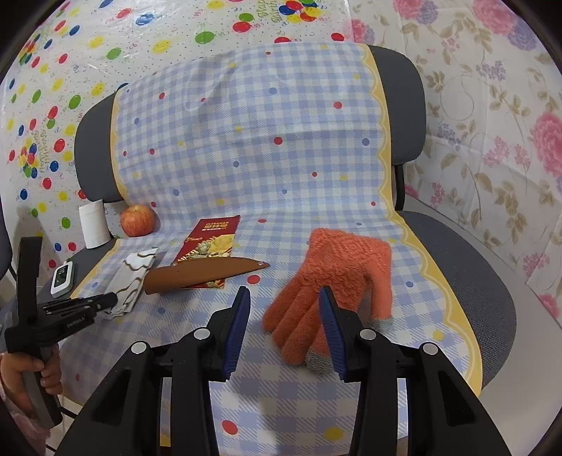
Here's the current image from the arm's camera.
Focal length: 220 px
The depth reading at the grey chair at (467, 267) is 21.7 centimetres.
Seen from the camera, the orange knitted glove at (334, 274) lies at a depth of 18.5 centimetres.
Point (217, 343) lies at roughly 7.5 centimetres from the camera.
